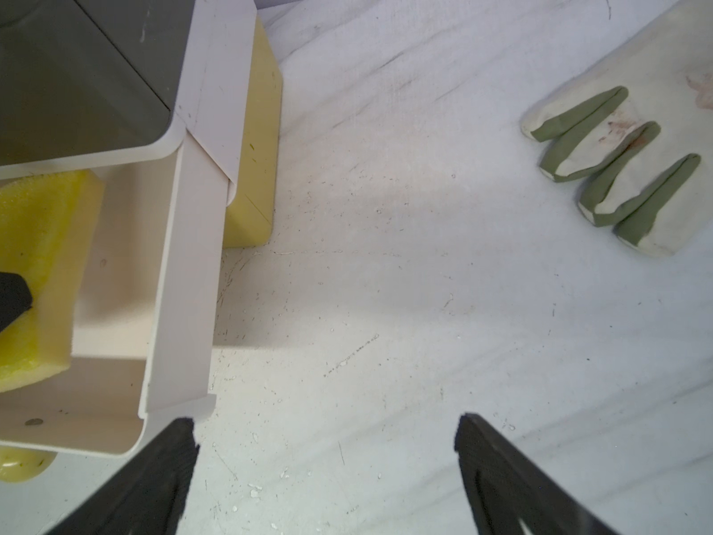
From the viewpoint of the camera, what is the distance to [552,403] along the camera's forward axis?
230mm

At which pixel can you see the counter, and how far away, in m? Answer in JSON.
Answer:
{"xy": [409, 301], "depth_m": 0.257}

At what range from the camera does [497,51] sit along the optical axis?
31.5 centimetres

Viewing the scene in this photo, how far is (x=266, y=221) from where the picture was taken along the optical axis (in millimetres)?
267

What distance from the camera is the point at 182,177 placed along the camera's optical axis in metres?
0.156

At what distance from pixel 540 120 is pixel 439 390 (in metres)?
0.226

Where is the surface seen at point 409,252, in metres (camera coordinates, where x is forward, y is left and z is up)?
(0.269, -0.044, 0.013)

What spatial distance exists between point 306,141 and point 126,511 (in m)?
0.305

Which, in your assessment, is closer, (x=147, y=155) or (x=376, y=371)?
(x=147, y=155)

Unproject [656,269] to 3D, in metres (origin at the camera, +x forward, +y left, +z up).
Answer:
(0.248, -0.218, -0.001)

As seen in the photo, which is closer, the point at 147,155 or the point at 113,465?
the point at 147,155

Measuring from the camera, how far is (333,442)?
234 millimetres

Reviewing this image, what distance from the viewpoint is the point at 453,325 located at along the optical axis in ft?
0.819

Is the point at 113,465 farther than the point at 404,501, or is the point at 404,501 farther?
the point at 113,465

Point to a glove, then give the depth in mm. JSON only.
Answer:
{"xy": [641, 153], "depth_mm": 260}

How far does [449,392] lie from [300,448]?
0.122 meters

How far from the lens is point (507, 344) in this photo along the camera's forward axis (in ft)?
0.795

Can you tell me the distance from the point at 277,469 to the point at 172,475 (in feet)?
0.593

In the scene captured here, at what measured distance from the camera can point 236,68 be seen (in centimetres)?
22.0
